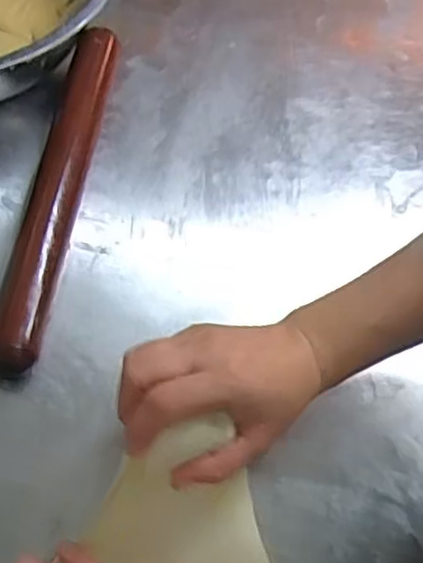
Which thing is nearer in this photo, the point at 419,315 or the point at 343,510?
the point at 419,315

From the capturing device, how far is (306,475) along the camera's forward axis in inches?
18.11

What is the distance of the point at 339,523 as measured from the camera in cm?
45.0

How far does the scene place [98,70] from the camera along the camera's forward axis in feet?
1.894

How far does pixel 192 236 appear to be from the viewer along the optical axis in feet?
1.855

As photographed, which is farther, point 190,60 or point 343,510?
point 190,60

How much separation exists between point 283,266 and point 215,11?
0.280 meters

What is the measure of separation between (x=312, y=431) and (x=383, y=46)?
15.63 inches

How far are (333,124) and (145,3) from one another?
229mm

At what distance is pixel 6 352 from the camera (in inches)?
17.85

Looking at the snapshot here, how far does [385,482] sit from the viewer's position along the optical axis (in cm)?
46.8

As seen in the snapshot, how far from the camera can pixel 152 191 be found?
57.3 centimetres

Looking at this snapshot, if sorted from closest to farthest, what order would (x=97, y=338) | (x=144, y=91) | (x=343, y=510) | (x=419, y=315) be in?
(x=419, y=315)
(x=343, y=510)
(x=97, y=338)
(x=144, y=91)

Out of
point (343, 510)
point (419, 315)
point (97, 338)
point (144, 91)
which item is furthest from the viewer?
point (144, 91)

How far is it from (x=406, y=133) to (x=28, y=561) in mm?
470

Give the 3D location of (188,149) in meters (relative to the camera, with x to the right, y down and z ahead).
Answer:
(-0.021, -0.115, 0.602)

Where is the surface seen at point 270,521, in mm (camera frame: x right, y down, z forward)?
(37, 154, 442)

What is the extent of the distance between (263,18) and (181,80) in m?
0.118

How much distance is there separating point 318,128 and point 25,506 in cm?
40.4

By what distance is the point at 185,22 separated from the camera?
67.1cm

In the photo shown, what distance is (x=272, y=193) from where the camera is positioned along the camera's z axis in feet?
1.930

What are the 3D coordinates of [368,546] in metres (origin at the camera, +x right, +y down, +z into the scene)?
(0.099, 0.170, 0.447)
